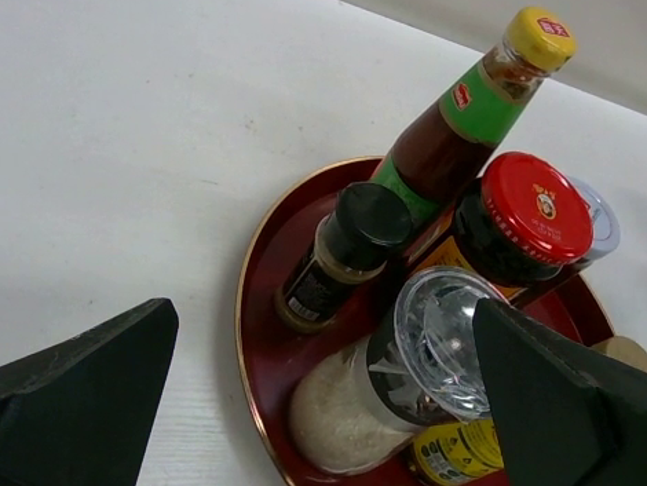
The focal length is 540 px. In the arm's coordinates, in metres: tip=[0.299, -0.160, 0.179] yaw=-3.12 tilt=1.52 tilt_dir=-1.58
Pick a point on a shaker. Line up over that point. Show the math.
Shaker: pixel (404, 369)
Going straight down, the gripper lands at: (190, 460)
Error right in the image ≈ 0.050 m
Error up in the image ≈ 0.007 m
Image right, in the arm's axes = (cos(yaw), sin(yaw)) = (cos(-3.12), sin(-3.12)) = (-1.000, -0.022)
Image up, in the arm's axes = (-sin(yaw), cos(yaw)) = (0.022, -1.000)
Move = error right * image right + error up * image up = 0.050 * (-1.000, -0.022) + 0.007 * (0.022, -1.000) = (-0.050, -0.008) m
Goal = tip + move = (0.299, -0.160) + (-0.050, -0.008) = (0.249, -0.168) m
Length of the move = sqrt((-0.050)^2 + (-0.008)^2) = 0.051 m
Lined up to begin with (within 0.02 m)? 0.051 >= 0.02, so no
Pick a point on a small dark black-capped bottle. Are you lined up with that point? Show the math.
Small dark black-capped bottle: pixel (344, 251)
Going straight down, the gripper lands at: (190, 460)
Error right in the image ≈ 0.041 m
Error up in the image ≈ 0.079 m
Image right, in the arm's axes = (cos(yaw), sin(yaw)) = (cos(-3.12), sin(-3.12)) = (-1.000, -0.022)
Image up, in the arm's axes = (-sin(yaw), cos(yaw)) = (0.022, -1.000)
Move = error right * image right + error up * image up = 0.041 * (-1.000, -0.022) + 0.079 * (0.022, -1.000) = (-0.039, -0.080) m
Goal = tip + move = (0.299, -0.160) + (-0.039, -0.080) = (0.260, -0.240) m
Length of the move = sqrt((-0.039)^2 + (-0.080)^2) = 0.089 m
Lined up (within 0.02 m)? 0.089 >= 0.02, so no
